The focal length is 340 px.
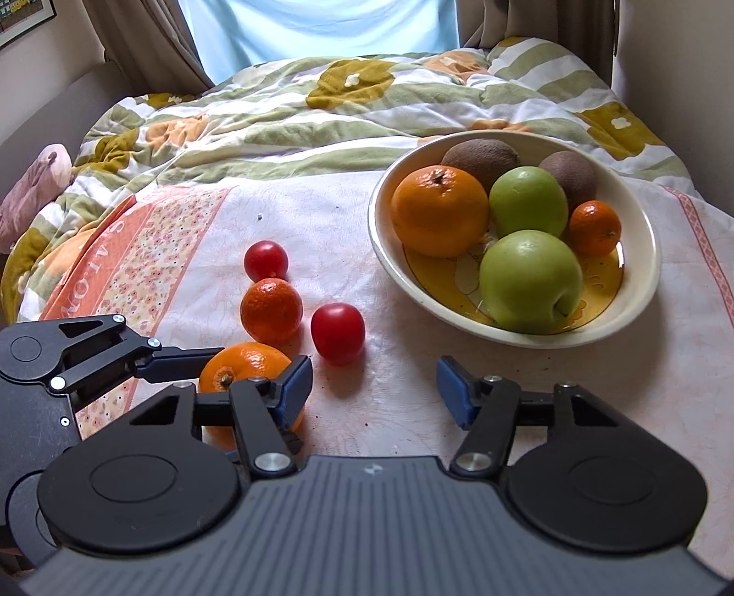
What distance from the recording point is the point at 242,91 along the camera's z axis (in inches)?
39.95

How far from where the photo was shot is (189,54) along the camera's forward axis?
3.625ft

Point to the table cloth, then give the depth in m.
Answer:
(321, 206), 0.283 m

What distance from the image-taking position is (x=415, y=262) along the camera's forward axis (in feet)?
0.706

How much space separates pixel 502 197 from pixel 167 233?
309mm

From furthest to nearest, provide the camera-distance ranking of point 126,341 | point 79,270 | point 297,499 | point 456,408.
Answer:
point 79,270 → point 126,341 → point 456,408 → point 297,499

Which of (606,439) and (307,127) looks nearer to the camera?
(606,439)

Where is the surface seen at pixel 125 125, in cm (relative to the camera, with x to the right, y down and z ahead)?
(-93.1, -59.1, 94.4)

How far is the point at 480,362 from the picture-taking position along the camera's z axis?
179 millimetres

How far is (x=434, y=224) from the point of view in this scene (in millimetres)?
192

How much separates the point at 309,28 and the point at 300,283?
1.410 m

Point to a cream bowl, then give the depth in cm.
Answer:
[642,257], 16.9 cm

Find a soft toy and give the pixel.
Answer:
[37, 188]

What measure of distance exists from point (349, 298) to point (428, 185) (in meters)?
0.086

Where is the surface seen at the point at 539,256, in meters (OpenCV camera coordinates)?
(0.080, -0.012, 0.148)

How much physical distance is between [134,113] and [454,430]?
1449mm

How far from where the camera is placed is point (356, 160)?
2.021 feet

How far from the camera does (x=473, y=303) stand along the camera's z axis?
7.68 inches

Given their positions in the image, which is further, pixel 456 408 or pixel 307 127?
pixel 307 127

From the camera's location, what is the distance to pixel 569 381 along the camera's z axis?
0.530ft
